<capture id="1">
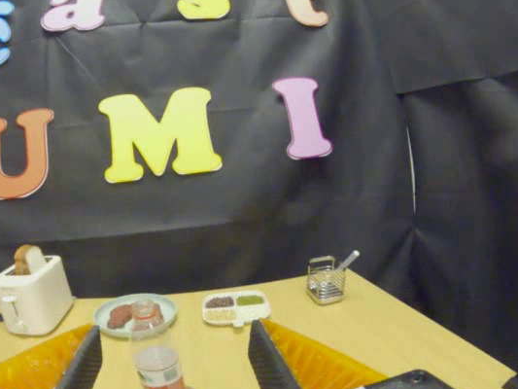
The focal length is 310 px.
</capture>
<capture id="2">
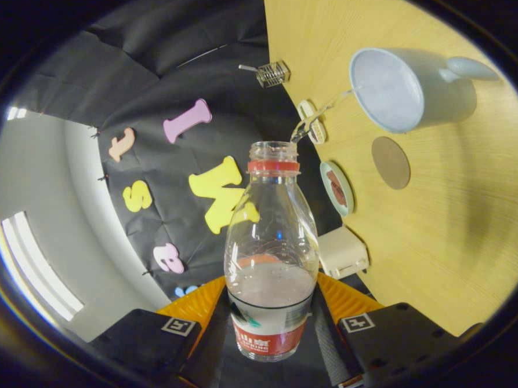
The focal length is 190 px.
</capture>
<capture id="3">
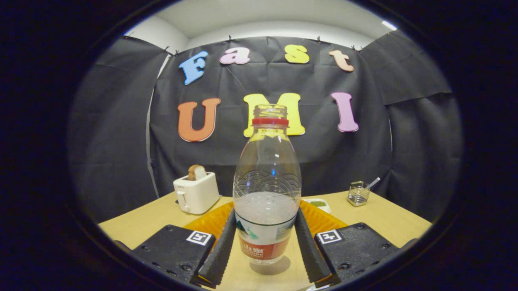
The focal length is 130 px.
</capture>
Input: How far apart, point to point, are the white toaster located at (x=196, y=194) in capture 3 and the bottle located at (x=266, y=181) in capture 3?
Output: 46.6 cm
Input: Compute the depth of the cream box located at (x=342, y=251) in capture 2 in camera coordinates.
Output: 53.4 cm
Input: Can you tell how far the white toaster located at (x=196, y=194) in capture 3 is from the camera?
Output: 44.4 cm
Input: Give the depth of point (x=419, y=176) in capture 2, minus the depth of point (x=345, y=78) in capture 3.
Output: -48.5 cm
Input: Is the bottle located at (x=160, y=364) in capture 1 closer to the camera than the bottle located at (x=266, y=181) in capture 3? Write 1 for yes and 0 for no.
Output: 0
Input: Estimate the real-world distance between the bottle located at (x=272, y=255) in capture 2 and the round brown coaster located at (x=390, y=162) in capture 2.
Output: 28.9 cm
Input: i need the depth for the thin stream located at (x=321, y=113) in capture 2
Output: 42.5 cm
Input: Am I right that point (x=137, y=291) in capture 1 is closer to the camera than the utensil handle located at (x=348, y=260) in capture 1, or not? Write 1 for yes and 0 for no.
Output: 0
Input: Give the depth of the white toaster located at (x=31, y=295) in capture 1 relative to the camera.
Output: 50.0 cm
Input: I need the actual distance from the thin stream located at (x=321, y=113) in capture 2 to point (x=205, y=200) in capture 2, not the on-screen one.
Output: 66.9 cm
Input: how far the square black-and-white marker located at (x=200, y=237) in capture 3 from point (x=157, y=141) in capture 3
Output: 97.2 cm
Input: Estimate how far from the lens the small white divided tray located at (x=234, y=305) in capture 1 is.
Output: 70.8 cm
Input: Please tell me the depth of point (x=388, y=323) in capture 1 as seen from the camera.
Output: 57.7 cm
